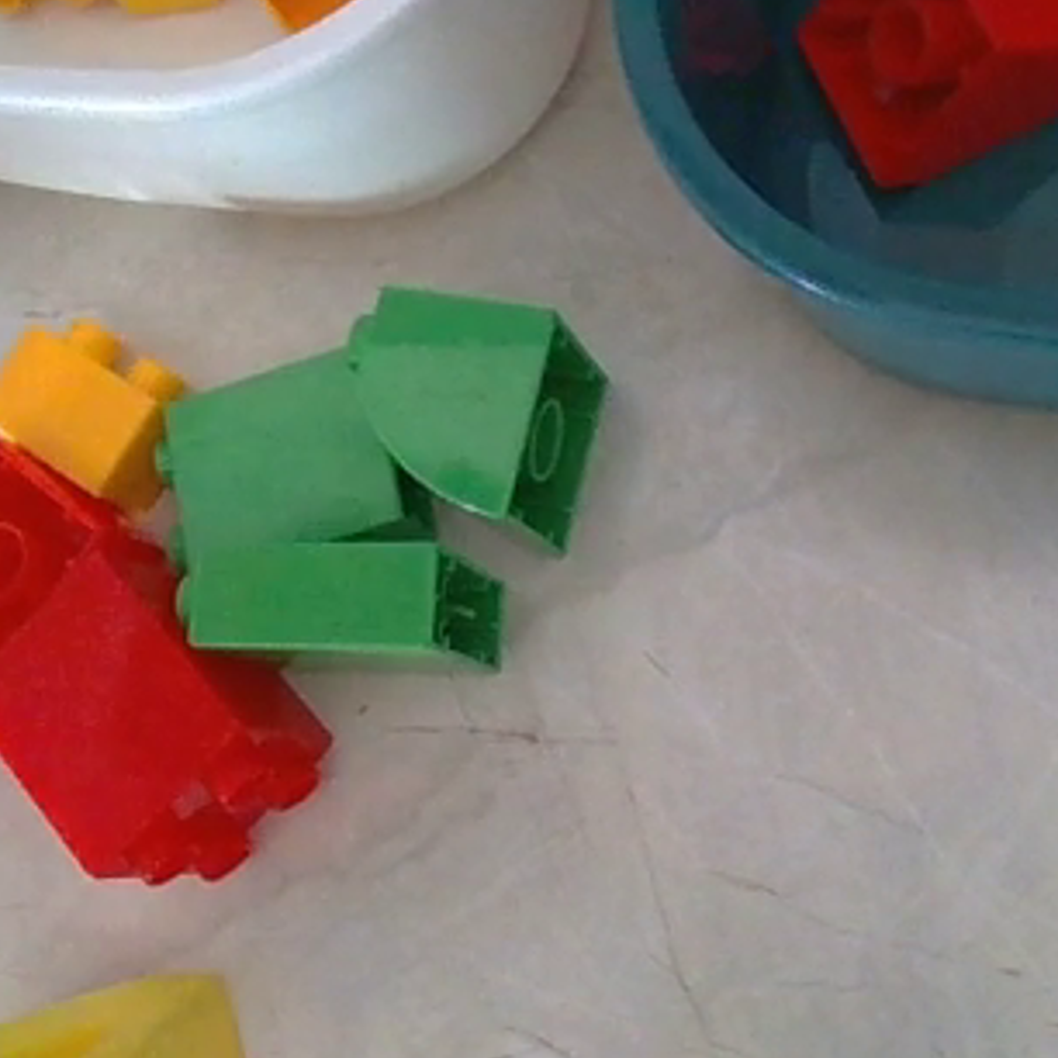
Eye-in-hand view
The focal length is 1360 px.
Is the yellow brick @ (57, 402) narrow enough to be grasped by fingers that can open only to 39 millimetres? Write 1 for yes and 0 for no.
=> 1
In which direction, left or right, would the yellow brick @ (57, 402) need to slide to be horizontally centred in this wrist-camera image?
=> Right.
